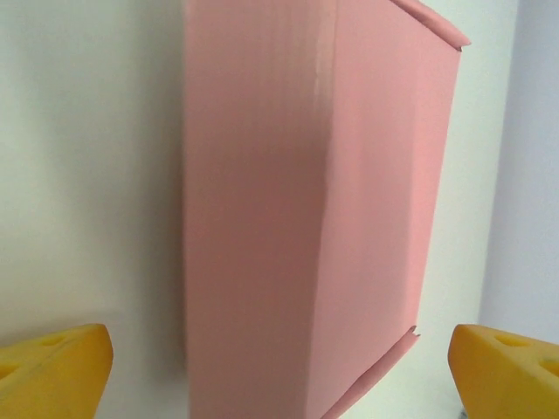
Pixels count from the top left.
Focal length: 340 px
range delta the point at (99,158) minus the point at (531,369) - 0.9 in
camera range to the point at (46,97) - 3.1 in
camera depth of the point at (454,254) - 13.8 in
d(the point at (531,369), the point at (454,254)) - 12.3 in
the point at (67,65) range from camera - 3.2 in
